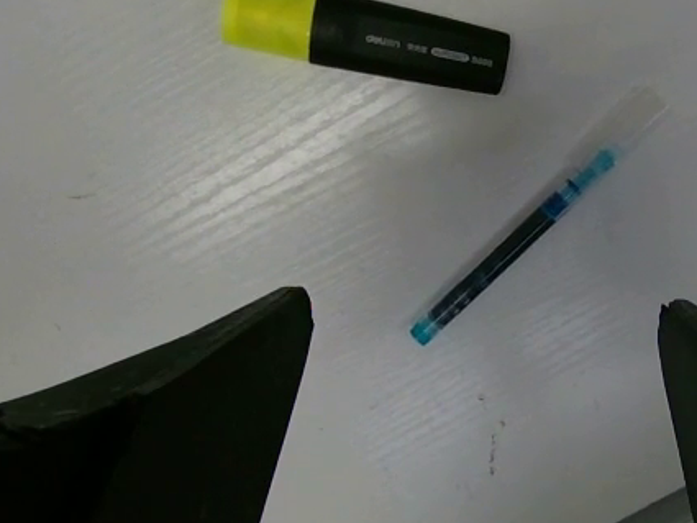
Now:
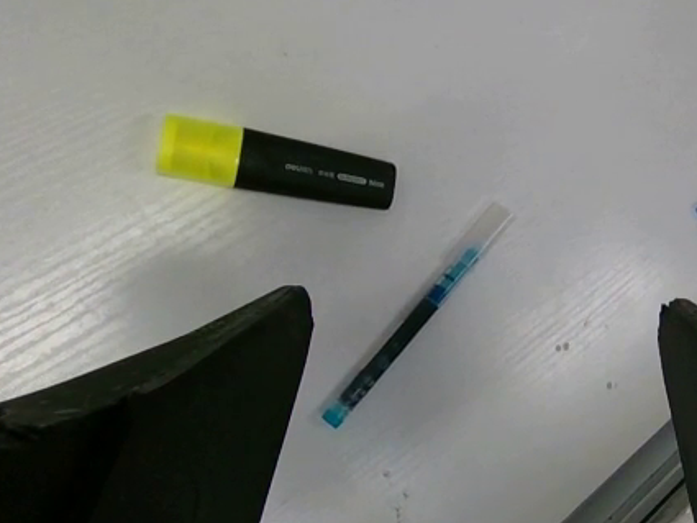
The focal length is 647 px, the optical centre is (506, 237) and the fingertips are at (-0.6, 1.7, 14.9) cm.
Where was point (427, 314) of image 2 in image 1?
[540, 229]
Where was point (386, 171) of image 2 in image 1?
[496, 44]
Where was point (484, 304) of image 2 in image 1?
[621, 217]
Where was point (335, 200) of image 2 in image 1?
[431, 81]
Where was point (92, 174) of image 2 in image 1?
[168, 45]
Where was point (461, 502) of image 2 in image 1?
[567, 440]
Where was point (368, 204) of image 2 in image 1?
[472, 86]
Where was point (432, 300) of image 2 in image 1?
[547, 213]
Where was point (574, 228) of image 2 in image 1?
out of view
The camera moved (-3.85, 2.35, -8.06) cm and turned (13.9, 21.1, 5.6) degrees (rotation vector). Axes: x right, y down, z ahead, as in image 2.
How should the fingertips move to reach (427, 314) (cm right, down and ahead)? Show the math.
In image 1: (540, 229)
Lens distortion: small
Without the rotation = (540, 229) rotated by (-13.9, -21.1, -5.6) degrees = (298, 403)
Shift in x = 298 - 427 = -129 px
Pixels from centre = 298 - 506 = -208 px
Depth = (focal length × move right - pixels from centre × move ahead) / shift = (647 × (-3.85) - (-208) × (-8.06)) / (-129) = (-2490.95 - 1676.48) / (-129) = -4167.43 / (-129) = 32.3 cm
Right of the camera = (x - centre x) × depth / focal length = (427 - 506) × 32.3 / 647 = -3.9 cm
Down from the camera = (y - centre y) × depth / focal length = (314 - 237) × 32.3 / 647 = 3.8 cm
From the fingertips = (right, down, depth) - fingertips = (-3.9, 3.8, 32.3) - (-0.6, 1.7, 14.9) = (-3.3, 2.1, 17.4) cm
Between the fingers? no
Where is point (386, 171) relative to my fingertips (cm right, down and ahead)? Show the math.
In image 1: (496, 44)
Lens distortion: small
Without the rotation = (496, 44) rotated by (-13.9, -21.1, -5.6) degrees = (237, 213)
Shift in x = 237 - 386 = -149 px
Pixels from centre = 237 - 506 = -269 px
Depth = (focal length × move right - pixels from centre × move ahead) / shift = (647 × (-3.85) - (-269) × (-8.06)) / (-149) = (-2490.95 - 2168.14) / (-149) = -4659.09 / (-149) = 31.3 cm
Right of the camera = (x - centre x) × depth / focal length = (386 - 506) × 31.3 / 647 = -5.8 cm
Down from the camera = (y - centre y) × depth / focal length = (171 - 237) × 31.3 / 647 = -3.2 cm
From the fingertips = (right, down, depth) - fingertips = (-5.8, -3.2, 31.3) - (-0.6, 1.7, 14.9) = (-5.2, -4.9, 16.4) cm
Between the fingers? no
